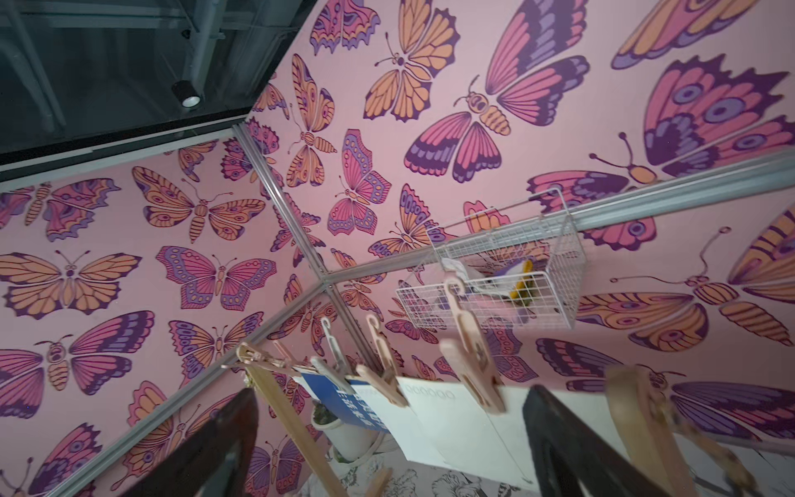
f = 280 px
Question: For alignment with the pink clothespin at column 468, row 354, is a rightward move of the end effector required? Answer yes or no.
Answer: yes

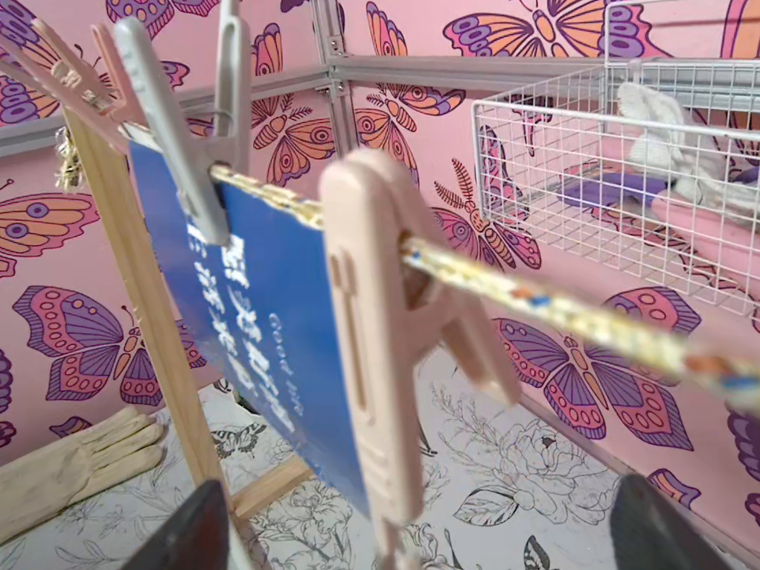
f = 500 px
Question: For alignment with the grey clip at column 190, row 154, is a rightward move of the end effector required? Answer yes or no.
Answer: no

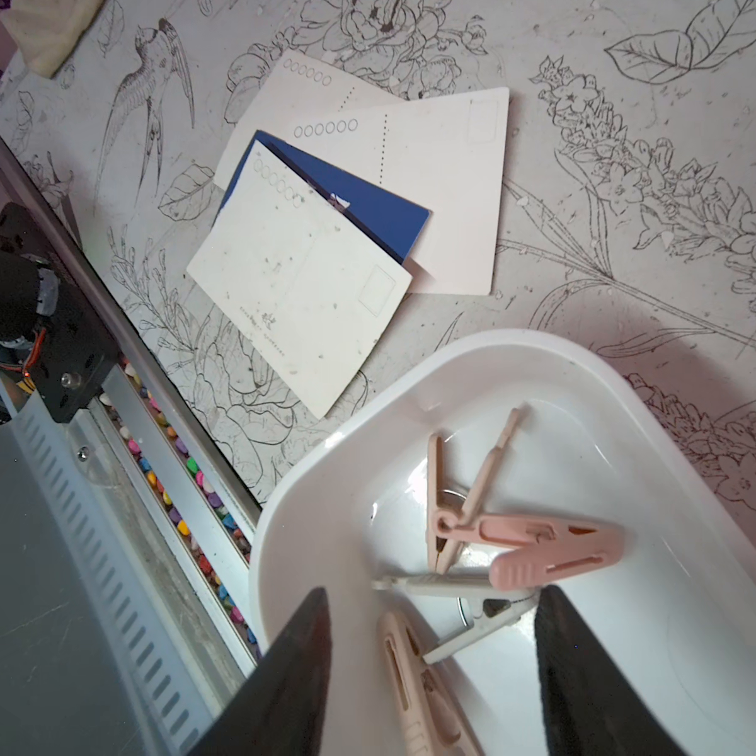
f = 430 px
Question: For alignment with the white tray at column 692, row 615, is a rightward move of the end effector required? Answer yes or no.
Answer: yes

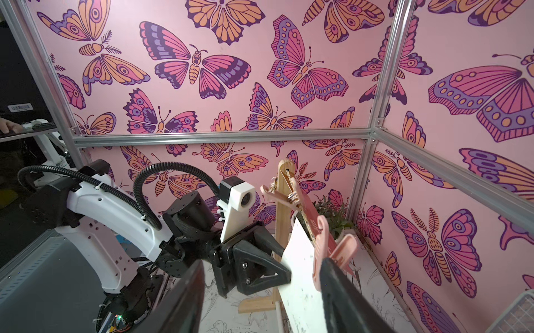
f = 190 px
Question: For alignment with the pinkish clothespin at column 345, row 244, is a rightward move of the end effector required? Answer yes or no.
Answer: yes

